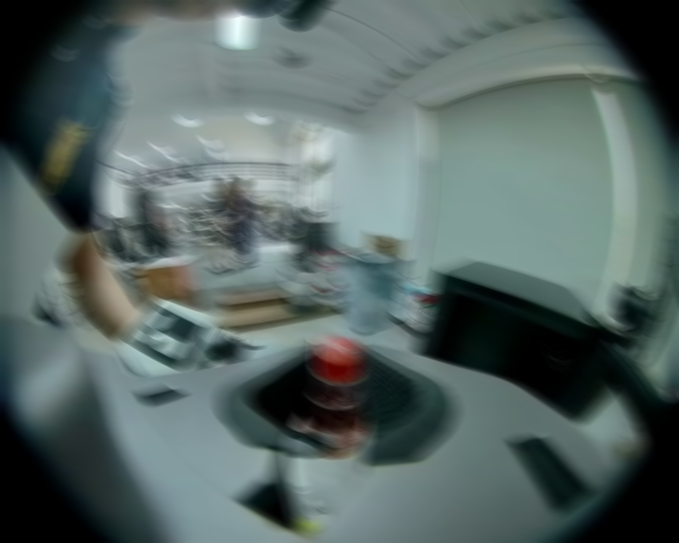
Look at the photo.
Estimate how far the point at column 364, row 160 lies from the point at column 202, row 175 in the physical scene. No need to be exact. 6.6 meters.
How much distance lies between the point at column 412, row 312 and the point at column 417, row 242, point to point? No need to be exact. 0.8 meters.
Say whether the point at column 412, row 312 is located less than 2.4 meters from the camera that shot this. Yep.
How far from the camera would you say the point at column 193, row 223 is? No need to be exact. 5.0 meters.
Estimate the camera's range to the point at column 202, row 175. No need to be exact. 4.6 meters.
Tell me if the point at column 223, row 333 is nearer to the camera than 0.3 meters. Yep.
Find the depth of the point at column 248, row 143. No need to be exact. 5.0 meters.
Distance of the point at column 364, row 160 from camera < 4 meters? Yep.
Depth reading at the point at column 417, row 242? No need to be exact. 1.6 meters.
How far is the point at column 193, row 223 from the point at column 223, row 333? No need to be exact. 7.8 meters.
